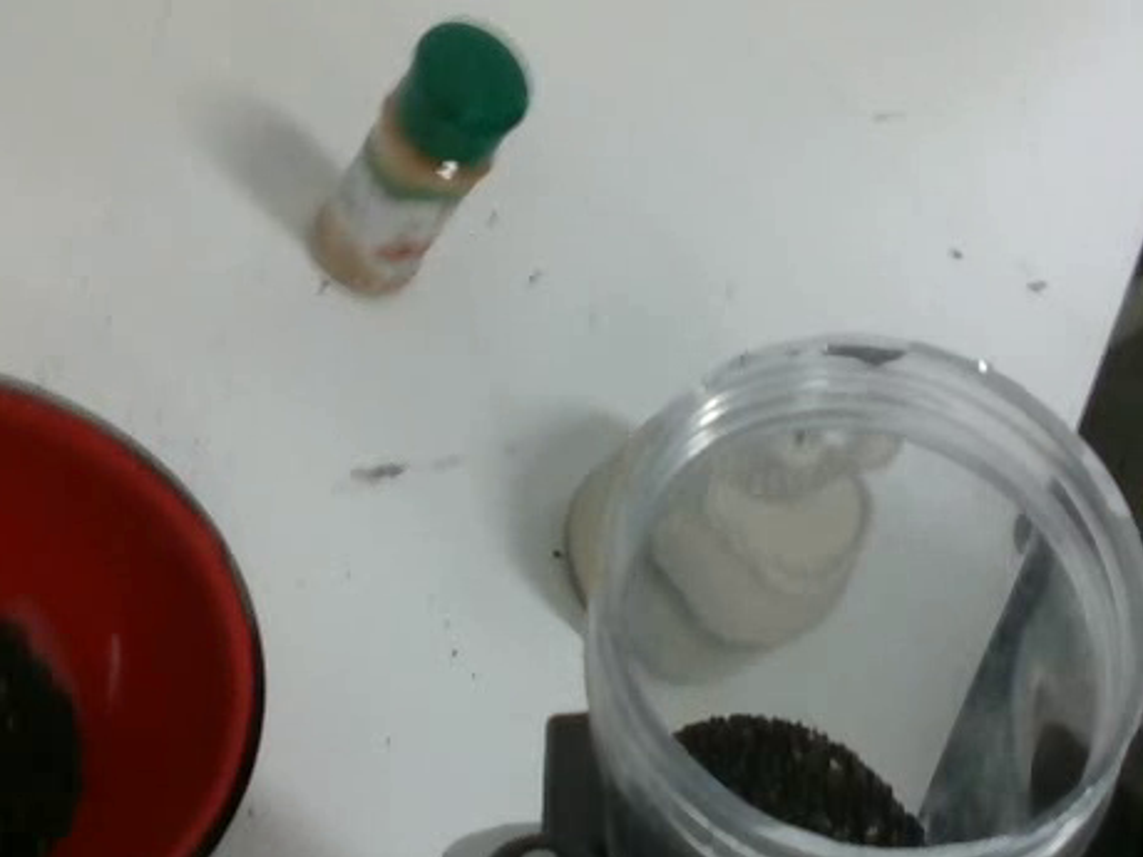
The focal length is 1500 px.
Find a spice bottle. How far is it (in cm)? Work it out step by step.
Location: (458, 103)
Edges: (372, 132), (471, 190)
Apparent size = √((471 - 372)² + (190 - 132)²) = 115 px
True size ≈ 3.4 cm
Depth = focal length · true size / apparent size = 1500 · 3.4 / 115 = 44.3 cm
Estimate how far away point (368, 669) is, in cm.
46.8
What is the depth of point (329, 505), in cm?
48.0
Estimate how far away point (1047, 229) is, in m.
0.713
